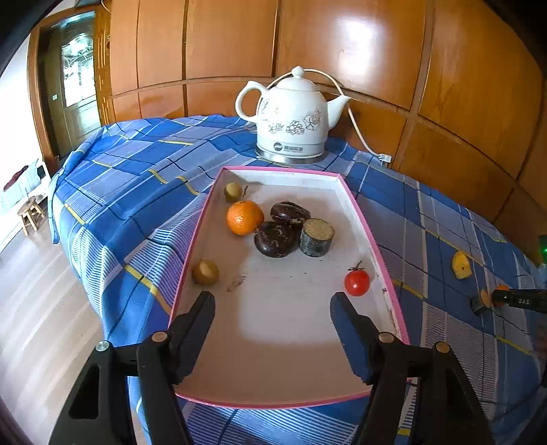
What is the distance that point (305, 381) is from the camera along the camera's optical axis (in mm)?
134

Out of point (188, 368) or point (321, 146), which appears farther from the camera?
point (321, 146)

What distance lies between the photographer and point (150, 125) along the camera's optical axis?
23.44 inches

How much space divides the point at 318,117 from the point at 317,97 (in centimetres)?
4.4

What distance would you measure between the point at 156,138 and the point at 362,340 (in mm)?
671

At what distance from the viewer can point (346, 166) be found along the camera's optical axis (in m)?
0.413

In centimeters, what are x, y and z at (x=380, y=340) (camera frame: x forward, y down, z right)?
(6.9, 4.0, 4.3)

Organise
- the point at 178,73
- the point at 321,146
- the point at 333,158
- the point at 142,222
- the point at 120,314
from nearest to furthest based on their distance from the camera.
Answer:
the point at 120,314
the point at 142,222
the point at 321,146
the point at 333,158
the point at 178,73

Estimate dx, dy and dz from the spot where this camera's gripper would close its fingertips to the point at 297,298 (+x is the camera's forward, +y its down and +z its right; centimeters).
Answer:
(5.8, 2.1, 2.4)

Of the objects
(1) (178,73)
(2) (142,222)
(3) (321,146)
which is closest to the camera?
(2) (142,222)

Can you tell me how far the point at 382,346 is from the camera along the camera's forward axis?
0.214 feet

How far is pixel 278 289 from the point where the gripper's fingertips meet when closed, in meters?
0.066

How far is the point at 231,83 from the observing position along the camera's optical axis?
20.78 inches

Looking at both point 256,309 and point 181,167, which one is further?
point 181,167

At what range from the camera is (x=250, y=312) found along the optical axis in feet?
0.577

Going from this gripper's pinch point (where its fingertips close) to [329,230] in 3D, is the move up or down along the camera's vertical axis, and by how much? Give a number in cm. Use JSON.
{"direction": "up", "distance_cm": 4.3}

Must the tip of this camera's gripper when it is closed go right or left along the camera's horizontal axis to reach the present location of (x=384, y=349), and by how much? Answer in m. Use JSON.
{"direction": "right", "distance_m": 0.043}

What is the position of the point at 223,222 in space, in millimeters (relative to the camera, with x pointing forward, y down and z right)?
(255, -20, -60)

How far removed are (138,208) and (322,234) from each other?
23.4cm

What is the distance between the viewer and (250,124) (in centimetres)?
57.5

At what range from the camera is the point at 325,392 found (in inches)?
5.02

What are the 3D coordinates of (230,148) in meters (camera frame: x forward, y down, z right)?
(0.430, -0.201, -0.092)

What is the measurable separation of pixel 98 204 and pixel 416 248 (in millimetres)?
523

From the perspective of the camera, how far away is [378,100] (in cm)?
38.7

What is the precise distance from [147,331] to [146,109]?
1061mm

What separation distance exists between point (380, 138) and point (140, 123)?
0.814 m
